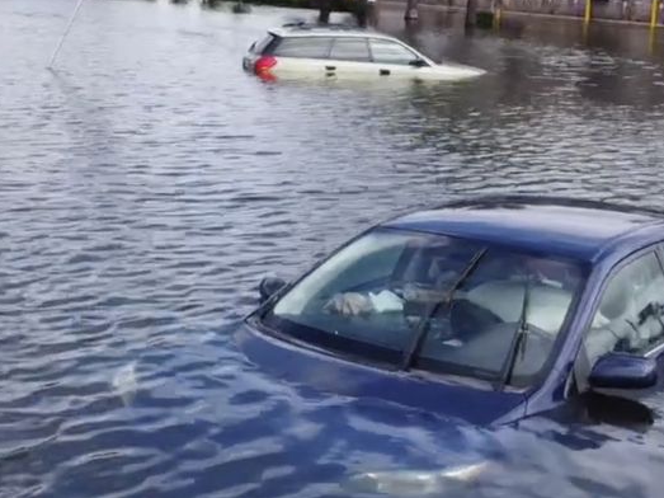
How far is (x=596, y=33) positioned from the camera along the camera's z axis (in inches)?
2059

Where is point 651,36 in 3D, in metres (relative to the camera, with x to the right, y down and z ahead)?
(11.83, -7.92, 51.52)

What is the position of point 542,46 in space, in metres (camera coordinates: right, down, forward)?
(6.62, -6.40, 43.43)

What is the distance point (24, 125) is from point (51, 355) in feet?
37.8

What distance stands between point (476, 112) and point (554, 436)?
16365mm

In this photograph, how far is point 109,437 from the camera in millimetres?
6693

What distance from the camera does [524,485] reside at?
601 centimetres

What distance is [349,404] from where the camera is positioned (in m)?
6.40

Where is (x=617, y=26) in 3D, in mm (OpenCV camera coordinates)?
(12196, -9574, 59335)

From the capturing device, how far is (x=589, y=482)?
20.3ft

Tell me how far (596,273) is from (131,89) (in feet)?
62.0

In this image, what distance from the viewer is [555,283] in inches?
271

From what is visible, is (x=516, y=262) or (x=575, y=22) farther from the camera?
(x=575, y=22)

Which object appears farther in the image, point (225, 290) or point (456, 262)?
point (225, 290)

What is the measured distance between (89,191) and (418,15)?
55.2 metres

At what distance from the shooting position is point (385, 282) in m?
7.16

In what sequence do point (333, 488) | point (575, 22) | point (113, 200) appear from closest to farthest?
point (333, 488) → point (113, 200) → point (575, 22)

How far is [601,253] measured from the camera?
6.98 meters

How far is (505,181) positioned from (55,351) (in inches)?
325

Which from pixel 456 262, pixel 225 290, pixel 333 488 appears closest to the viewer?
pixel 333 488

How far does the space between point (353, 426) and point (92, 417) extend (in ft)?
5.07

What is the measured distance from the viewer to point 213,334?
807cm

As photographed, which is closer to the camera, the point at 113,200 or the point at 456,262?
the point at 456,262
